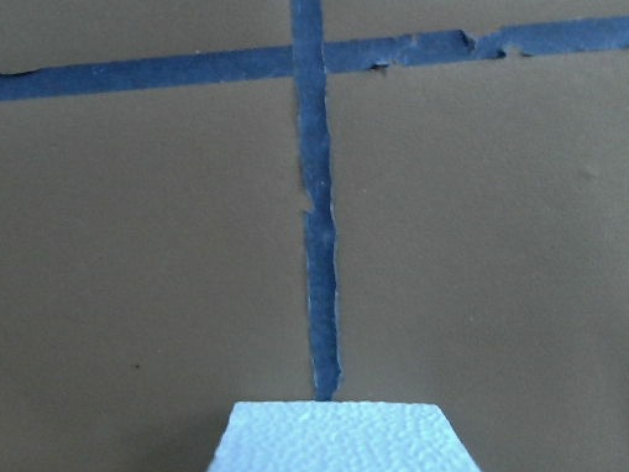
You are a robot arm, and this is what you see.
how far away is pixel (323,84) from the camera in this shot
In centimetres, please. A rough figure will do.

18 cm from the camera.

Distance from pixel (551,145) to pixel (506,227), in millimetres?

That's roughly 28 mm.

